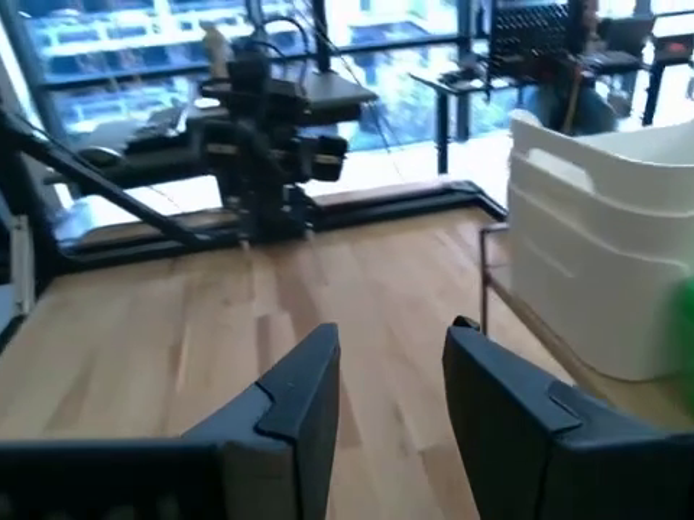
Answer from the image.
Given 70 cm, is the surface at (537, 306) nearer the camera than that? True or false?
true
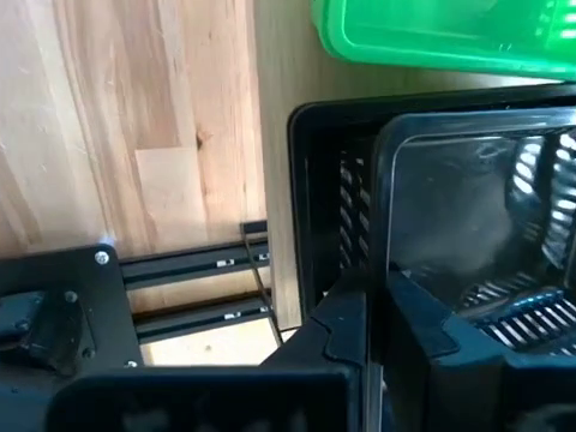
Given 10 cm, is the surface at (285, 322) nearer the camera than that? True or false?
false
